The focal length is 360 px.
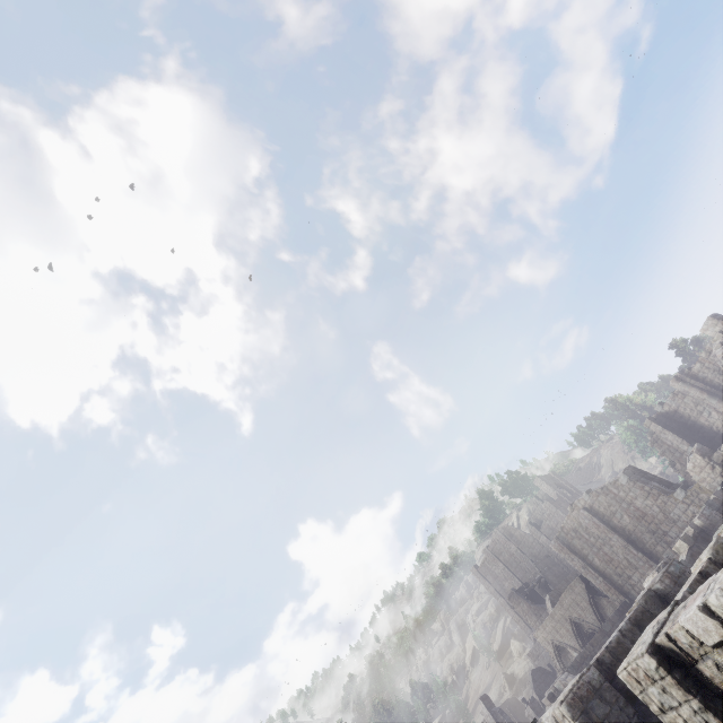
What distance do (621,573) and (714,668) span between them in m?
30.1

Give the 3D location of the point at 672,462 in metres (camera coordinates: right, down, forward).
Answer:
(27.00, 8.77, 31.36)

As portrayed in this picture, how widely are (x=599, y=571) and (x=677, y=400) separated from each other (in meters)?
15.5

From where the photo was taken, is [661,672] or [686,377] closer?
[661,672]

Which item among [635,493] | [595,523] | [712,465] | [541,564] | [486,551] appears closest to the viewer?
[712,465]

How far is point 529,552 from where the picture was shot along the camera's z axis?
56781 millimetres

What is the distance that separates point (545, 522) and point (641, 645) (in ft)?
188

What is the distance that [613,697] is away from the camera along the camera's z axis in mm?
8180

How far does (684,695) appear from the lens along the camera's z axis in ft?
17.9

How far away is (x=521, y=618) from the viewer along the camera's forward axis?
188 ft

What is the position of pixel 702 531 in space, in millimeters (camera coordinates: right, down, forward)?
(16635, 8304, 17656)

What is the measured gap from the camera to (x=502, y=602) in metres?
59.7

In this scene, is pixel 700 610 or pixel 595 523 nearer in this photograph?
pixel 700 610

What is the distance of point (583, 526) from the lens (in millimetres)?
29812

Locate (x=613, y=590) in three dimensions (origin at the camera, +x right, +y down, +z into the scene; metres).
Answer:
(20.08, 18.19, 28.75)

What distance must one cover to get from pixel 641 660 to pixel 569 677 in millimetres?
24090

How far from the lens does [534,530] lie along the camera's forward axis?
5584 centimetres

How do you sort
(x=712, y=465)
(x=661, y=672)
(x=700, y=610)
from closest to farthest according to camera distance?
(x=700, y=610)
(x=661, y=672)
(x=712, y=465)

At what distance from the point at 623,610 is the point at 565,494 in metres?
32.9

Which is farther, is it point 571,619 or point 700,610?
point 571,619

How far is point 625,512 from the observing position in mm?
26562

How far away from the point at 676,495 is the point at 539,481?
39541 mm

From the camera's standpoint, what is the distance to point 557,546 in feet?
105
